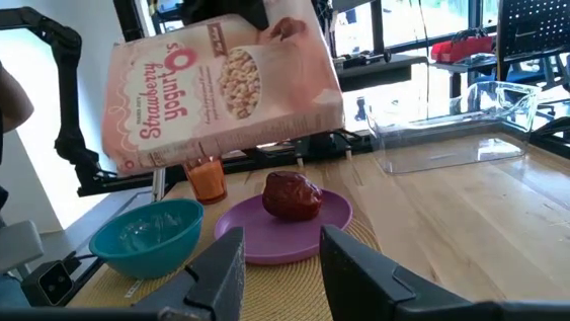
(1) Where's the cereal box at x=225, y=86 relative to you, gripper frame, all three ways?
Solution: Left by 43 mm, up by 27 mm, forward by 305 mm
(2) Measure how far the teal bowl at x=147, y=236 is from the gripper's fingertips.
Solution: Approximately 423 mm
